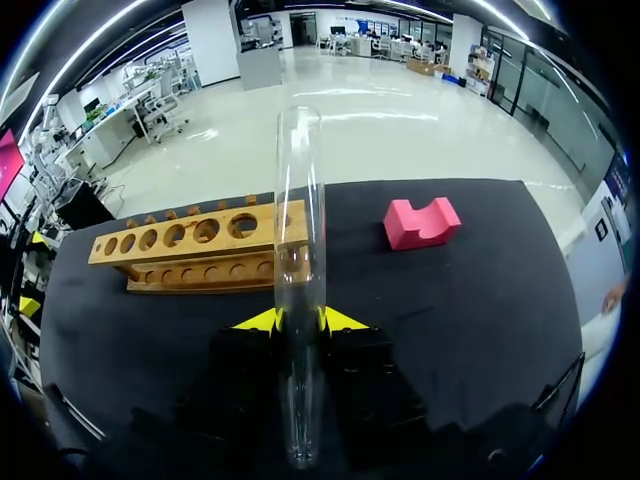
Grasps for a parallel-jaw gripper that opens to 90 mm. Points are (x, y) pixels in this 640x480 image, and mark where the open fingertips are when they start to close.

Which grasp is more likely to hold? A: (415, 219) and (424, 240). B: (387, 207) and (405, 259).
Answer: B

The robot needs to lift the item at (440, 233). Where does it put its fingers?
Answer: [[416, 200], [440, 260]]

